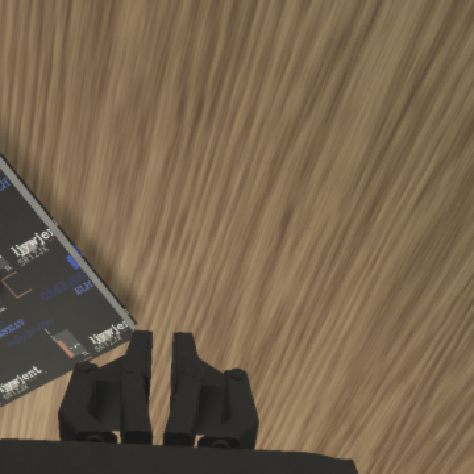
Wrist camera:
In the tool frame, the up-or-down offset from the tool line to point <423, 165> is 1.5 in up.
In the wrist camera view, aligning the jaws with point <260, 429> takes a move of 3.0 in right and 7.8 in down.
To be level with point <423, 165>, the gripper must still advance 5.6 in.
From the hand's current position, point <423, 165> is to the right.
